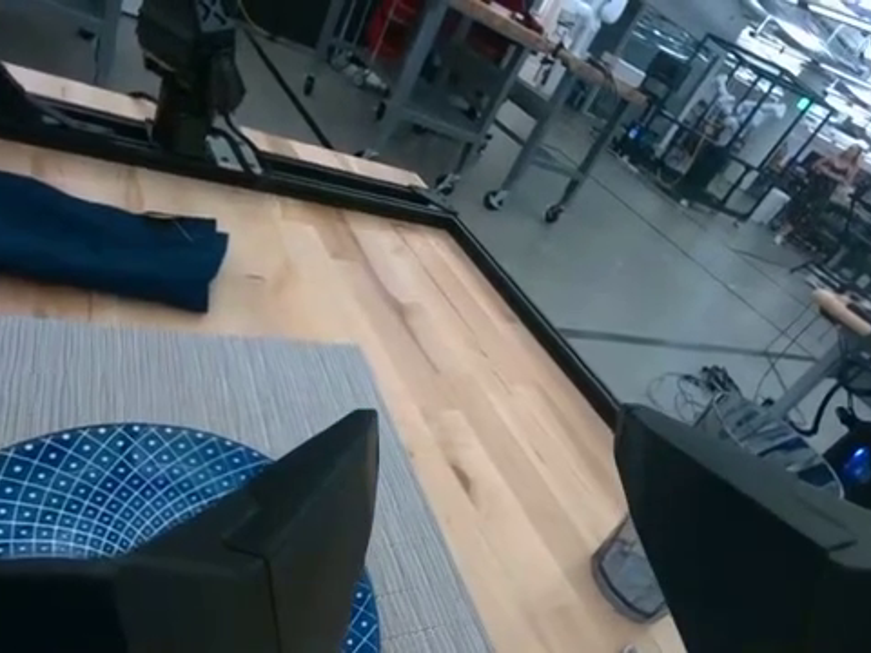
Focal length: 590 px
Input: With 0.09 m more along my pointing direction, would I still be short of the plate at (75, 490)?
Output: Yes
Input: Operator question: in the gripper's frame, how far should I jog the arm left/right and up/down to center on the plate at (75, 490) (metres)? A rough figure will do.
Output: Left 0.19 m / down 0.12 m
